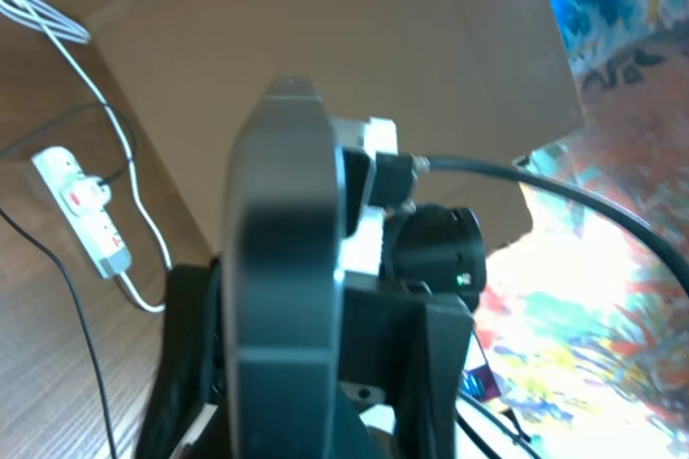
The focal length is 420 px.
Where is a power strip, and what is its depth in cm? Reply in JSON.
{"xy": [81, 195], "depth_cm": 59.3}
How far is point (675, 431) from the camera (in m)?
2.323
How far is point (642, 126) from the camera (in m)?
1.909
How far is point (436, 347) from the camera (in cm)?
14.2
